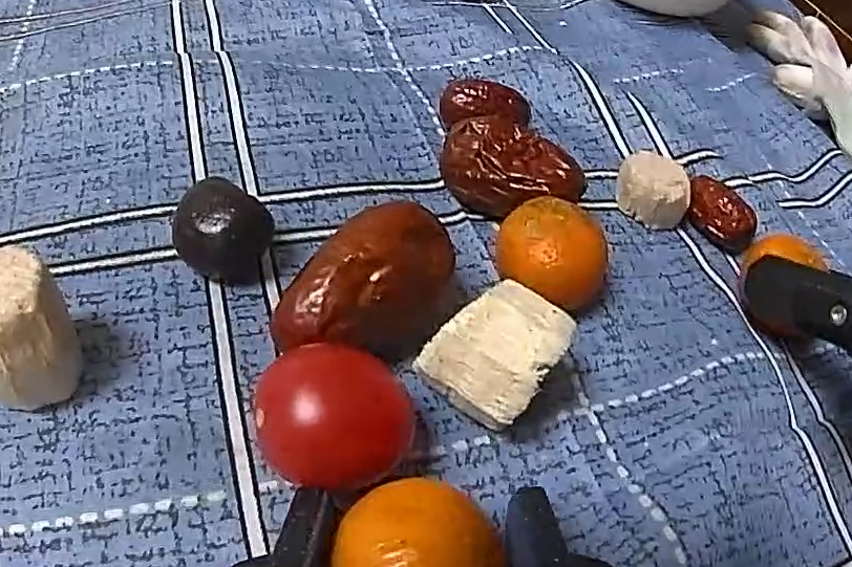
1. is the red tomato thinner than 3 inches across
Yes.
